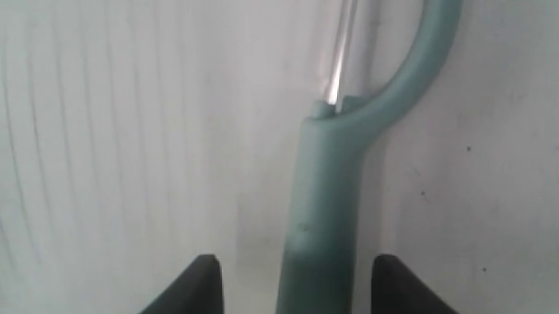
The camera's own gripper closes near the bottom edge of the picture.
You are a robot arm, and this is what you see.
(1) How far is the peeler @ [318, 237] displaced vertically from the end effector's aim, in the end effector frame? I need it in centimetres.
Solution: up 1.6
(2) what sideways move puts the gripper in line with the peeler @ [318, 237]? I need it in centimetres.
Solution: right 0.5
